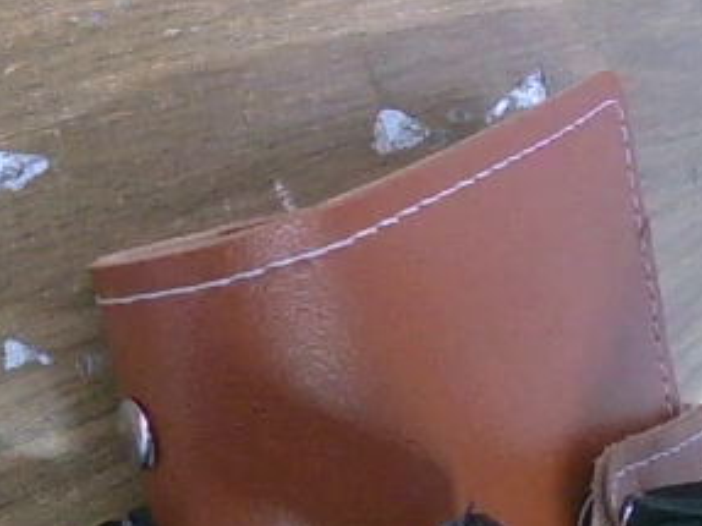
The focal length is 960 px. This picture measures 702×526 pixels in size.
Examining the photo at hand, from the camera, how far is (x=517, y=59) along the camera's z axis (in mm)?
131

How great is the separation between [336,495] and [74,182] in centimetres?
3.9

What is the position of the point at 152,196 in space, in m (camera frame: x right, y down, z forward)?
(-0.020, -0.007, 0.098)

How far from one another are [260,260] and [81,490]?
3.1 centimetres

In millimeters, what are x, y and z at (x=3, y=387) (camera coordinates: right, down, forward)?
(-33, 12, 89)

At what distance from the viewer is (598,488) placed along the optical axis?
0.115m

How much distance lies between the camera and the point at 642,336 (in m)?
0.125

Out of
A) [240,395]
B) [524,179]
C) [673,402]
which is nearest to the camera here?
[240,395]

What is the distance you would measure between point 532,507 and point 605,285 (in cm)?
2.9

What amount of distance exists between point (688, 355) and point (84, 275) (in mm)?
105

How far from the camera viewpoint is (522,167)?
0.107m

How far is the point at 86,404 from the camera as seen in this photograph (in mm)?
94

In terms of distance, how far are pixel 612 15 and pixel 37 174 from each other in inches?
3.60

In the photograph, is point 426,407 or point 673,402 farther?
point 673,402

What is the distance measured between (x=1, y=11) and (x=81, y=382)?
3.6 cm

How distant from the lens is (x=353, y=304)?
89 mm

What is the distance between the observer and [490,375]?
0.337ft

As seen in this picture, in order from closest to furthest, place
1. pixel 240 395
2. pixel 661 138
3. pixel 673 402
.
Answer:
pixel 240 395, pixel 673 402, pixel 661 138

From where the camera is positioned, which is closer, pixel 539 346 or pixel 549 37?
pixel 539 346

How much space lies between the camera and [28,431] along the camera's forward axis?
0.296ft

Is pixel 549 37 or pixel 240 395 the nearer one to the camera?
pixel 240 395

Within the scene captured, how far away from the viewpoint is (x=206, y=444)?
0.085m

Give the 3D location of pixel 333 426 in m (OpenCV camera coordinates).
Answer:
(-0.002, 0.015, 0.088)
